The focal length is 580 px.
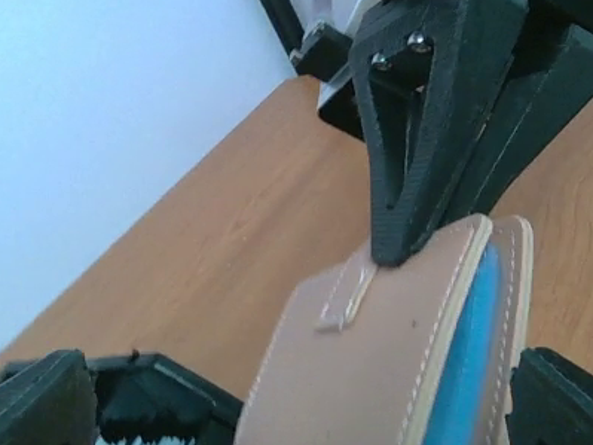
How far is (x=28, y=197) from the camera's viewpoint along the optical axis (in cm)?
62.4

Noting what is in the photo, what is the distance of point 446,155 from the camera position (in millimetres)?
152

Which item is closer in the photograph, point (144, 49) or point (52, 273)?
point (52, 273)

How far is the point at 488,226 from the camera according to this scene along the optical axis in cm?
13.8

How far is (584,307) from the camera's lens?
30.8 centimetres

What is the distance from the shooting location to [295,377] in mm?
180

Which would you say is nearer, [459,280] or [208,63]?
[459,280]

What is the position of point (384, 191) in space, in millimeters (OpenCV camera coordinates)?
(26, -9, 171)

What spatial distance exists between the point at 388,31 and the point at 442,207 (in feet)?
0.201

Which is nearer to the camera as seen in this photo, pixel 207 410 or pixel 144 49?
pixel 207 410

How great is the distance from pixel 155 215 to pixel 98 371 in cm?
38.5

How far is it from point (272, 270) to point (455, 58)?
1.144 ft

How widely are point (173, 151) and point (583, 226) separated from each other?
0.536m

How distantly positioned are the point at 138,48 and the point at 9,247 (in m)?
0.287

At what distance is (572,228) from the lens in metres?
0.357

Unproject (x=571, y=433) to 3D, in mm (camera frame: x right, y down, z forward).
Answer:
(37, 28, 80)

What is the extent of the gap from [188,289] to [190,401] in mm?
210

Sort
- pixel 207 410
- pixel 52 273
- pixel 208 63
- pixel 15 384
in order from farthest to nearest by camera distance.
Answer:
pixel 208 63
pixel 52 273
pixel 207 410
pixel 15 384

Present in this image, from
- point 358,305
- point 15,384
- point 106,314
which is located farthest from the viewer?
point 106,314

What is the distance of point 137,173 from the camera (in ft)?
2.365

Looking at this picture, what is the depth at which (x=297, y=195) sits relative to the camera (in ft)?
1.848

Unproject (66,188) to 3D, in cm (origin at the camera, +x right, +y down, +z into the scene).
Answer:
(-26.1, -3.9, 65.4)

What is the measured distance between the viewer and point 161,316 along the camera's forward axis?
0.507m
